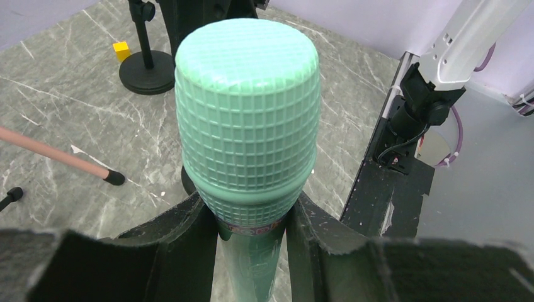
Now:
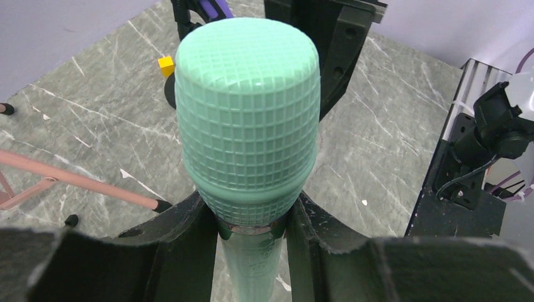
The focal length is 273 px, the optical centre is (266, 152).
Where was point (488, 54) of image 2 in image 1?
[419, 47]
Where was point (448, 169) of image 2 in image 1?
[385, 141]
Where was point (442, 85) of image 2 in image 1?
[382, 72]
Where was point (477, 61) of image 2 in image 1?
[411, 54]
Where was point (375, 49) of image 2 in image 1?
[323, 41]
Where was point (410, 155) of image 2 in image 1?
[354, 130]
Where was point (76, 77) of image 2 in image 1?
[25, 59]
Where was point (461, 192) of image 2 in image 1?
[396, 159]
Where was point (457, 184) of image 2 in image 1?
[393, 152]
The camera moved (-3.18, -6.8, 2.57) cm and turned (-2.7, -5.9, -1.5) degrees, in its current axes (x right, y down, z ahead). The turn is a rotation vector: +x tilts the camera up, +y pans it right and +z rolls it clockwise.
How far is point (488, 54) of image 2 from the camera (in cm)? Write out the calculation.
In image 1: (419, 47)
Lens distortion: small
Corrected for the turn = (419, 47) rotated by (2.7, 5.9, 1.5) degrees = (465, 29)
Disparity in y = 29 - 54 = -25 px
Pixels from centre = 29 - 152 = -123 px
Depth = (focal length × move down - pixels from centre × move ahead) / disparity = (273 × (-6.8) - (-123) × 2.57) / (-25) = (-1856.4 - (-316.11)) / (-25) = -1540.29 / (-25) = 61.6 cm
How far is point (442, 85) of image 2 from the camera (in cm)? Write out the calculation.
In image 1: (382, 72)
Lens distortion: small
Corrected for the turn = (382, 72) rotated by (2.7, 5.9, 1.5) degrees = (421, 57)
Disparity in y = 57 - 85 = -28 px
Pixels from centre = 57 - 152 = -95 px
Depth = (focal length × move down - pixels from centre × move ahead) / disparity = (273 × (-6.8) - (-95) × 2.57) / (-28) = (-1856.4 - (-244.15)) / (-28) = -1612.25 / (-28) = 57.6 cm
